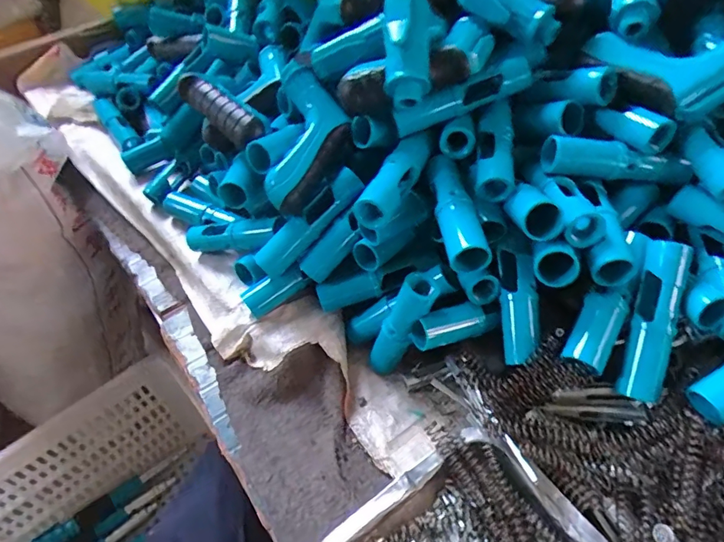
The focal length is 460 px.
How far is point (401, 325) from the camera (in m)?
0.40
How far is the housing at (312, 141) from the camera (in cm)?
42.9
